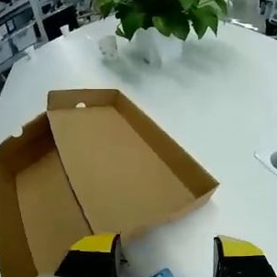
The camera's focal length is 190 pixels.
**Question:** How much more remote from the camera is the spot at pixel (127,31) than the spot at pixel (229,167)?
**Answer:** Roughly 118 millimetres

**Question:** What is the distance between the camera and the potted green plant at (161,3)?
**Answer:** Roughly 388 millimetres

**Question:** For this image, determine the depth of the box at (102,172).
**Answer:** Roughly 252 millimetres

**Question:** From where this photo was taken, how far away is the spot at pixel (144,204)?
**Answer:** Roughly 226 millimetres

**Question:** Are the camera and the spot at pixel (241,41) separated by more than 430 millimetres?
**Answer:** Yes

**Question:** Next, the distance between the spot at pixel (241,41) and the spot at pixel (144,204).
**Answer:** Roughly 722 millimetres

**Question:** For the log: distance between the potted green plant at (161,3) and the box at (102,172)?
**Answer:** Roughly 411 millimetres

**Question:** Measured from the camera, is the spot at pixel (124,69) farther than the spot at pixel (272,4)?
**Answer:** No

